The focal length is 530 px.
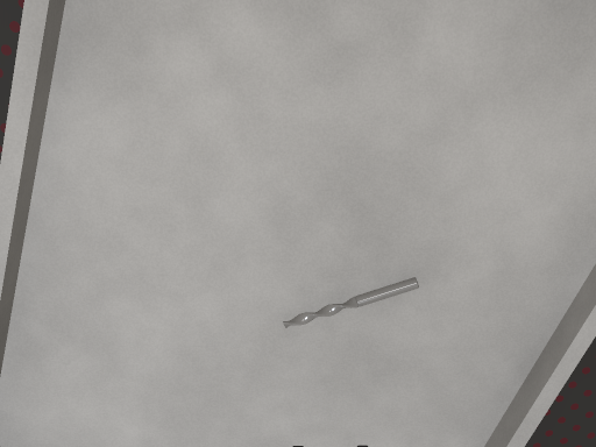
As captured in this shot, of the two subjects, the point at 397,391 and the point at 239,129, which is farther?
the point at 397,391

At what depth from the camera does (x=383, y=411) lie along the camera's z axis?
0.23 m

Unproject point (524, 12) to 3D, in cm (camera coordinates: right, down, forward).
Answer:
(7.3, -6.8, 17.0)

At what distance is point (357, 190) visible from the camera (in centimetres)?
19.2

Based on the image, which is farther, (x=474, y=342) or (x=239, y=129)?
(x=474, y=342)

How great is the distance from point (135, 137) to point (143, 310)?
69mm

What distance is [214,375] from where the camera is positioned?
0.22 meters

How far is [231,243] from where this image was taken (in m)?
0.20

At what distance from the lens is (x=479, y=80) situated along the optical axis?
17.8 centimetres

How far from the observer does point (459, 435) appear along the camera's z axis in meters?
0.23

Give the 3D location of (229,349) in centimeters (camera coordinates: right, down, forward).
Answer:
(-2.8, 5.2, 21.7)

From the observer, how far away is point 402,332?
21.4 cm

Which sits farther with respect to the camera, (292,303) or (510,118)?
(292,303)

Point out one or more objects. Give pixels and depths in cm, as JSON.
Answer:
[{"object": "tray", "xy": [289, 208], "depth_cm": 19.5}]

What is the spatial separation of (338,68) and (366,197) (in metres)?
0.05

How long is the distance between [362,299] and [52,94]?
132mm

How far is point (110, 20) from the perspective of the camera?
17.2cm

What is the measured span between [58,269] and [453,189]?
151mm
